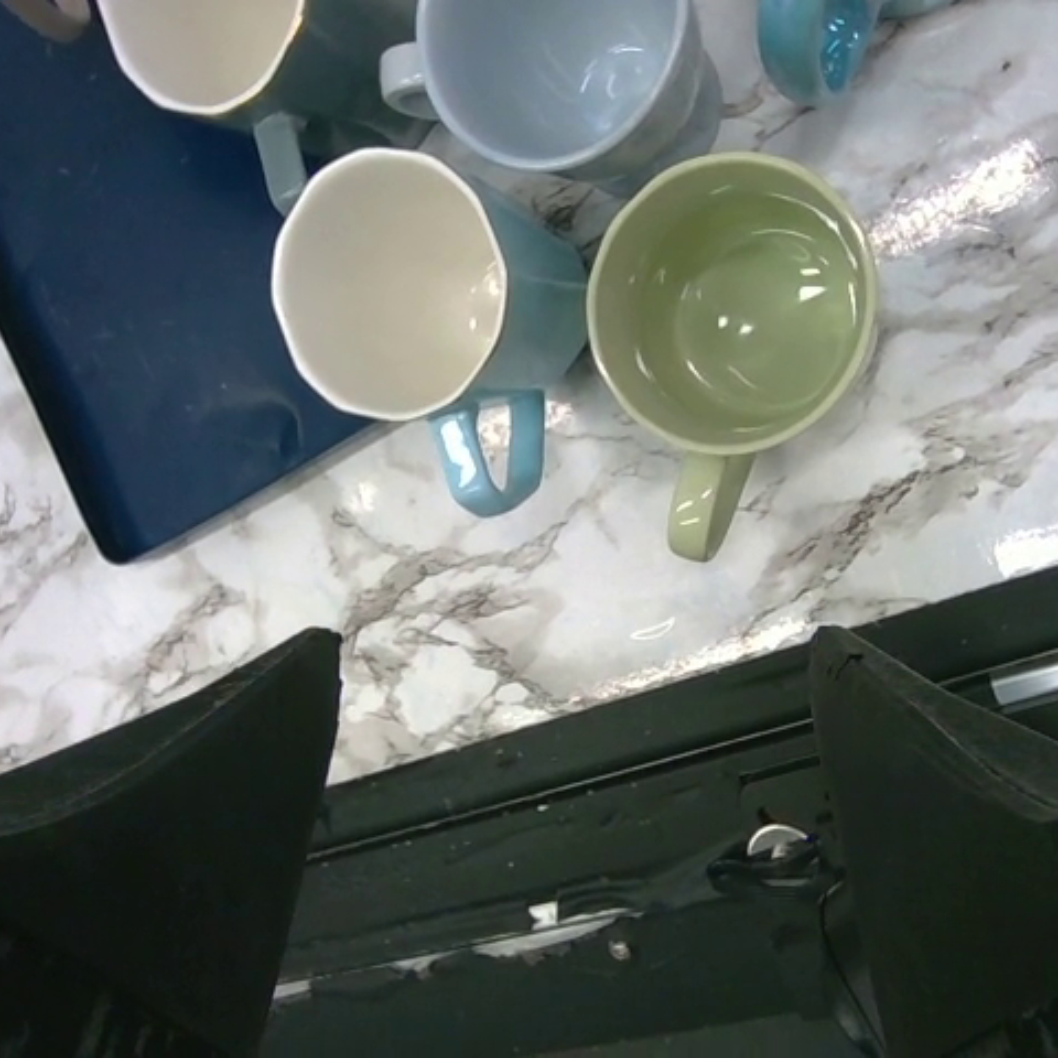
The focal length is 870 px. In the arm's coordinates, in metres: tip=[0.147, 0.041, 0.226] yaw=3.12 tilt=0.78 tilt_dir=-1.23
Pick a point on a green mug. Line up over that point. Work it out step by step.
Green mug: at (730, 292)
Going straight down, the gripper lands at: (768, 506)
Error right in the image: about -0.016 m
Error up in the image: about 0.085 m
Image right, in the arm's axes = (cos(yaw), sin(yaw)) = (cos(3.12), sin(3.12)) = (-1.000, 0.022)
Image up, in the arm's axes = (-sin(yaw), cos(yaw)) = (-0.022, -1.000)
Move = error right * image right + error up * image up = -0.016 * (-1.000, 0.022) + 0.085 * (-0.022, -1.000) = (0.014, -0.085) m
Goal = tip + move = (0.147, 0.041) + (0.014, -0.085) = (0.161, -0.044) m
Distance to move = sqrt(0.014^2 + (-0.085)^2) = 0.086 m
Lined up already (within 0.02 m)? 0.086 >= 0.02, so no
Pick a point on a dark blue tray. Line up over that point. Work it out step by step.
Dark blue tray: at (113, 219)
Going straight down, the gripper lands at: (768, 506)
Error right in the image: about -0.328 m
Error up in the image: about 0.136 m
Image right, in the arm's axes = (cos(yaw), sin(yaw)) = (cos(3.12), sin(3.12)) = (-1.000, 0.022)
Image up, in the arm's axes = (-sin(yaw), cos(yaw)) = (-0.022, -1.000)
Move = error right * image right + error up * image up = -0.328 * (-1.000, 0.022) + 0.136 * (-0.022, -1.000) = (0.325, -0.143) m
Goal = tip + move = (0.147, 0.041) + (0.325, -0.143) = (0.472, -0.102) m
Distance to move = sqrt(0.325^2 + (-0.143)^2) = 0.355 m
Lined up already (within 0.02 m)? 0.355 >= 0.02, so no
